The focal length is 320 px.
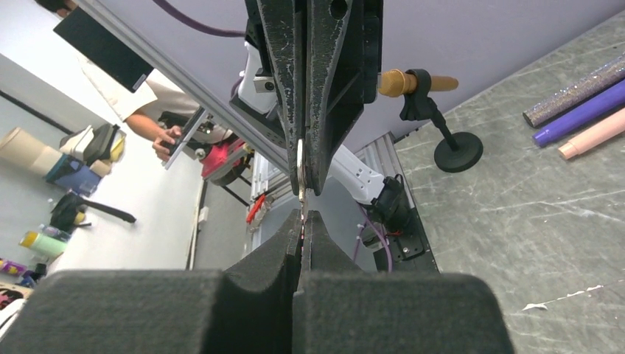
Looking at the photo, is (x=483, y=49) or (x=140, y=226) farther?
(x=140, y=226)

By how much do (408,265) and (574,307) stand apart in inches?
11.00

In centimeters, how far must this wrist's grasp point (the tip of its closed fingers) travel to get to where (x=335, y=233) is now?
71.3

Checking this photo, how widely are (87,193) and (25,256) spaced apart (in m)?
0.578

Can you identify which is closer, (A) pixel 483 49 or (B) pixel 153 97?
(A) pixel 483 49

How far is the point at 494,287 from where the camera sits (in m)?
0.553

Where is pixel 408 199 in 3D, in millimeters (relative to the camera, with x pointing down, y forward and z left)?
(58, 768, -217)

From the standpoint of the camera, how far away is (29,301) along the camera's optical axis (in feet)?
0.105

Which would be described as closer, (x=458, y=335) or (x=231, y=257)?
(x=458, y=335)

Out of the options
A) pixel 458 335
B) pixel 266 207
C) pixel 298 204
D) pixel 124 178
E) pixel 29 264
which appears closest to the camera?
pixel 458 335

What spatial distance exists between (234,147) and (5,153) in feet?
6.328

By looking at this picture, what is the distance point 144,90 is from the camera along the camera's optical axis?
48.09 inches

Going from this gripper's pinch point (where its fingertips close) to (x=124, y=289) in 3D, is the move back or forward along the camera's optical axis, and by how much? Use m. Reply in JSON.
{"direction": "back", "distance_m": 0.117}

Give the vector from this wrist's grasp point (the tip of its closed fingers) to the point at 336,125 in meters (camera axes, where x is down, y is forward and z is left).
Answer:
(-0.045, 0.022, -0.015)

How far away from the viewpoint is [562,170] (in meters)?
0.591

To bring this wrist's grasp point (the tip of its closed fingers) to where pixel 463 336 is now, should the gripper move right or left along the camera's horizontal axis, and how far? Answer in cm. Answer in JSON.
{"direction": "right", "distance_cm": 1.9}

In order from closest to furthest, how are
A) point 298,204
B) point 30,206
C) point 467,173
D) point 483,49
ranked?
point 467,173 < point 483,49 < point 298,204 < point 30,206

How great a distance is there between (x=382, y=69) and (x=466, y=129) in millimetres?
253

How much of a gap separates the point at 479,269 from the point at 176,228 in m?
2.717

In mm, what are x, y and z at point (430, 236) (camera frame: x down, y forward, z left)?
(130, 682, -240)

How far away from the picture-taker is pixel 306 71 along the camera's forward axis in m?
0.144

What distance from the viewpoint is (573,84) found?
635 mm

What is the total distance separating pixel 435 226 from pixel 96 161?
2848mm

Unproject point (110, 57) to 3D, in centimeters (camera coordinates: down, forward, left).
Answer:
(-30.0, 80.2, 52.6)

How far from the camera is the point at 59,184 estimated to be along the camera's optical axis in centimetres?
242.8

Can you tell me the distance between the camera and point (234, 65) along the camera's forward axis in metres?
0.752

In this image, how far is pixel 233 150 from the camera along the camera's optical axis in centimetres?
151.1
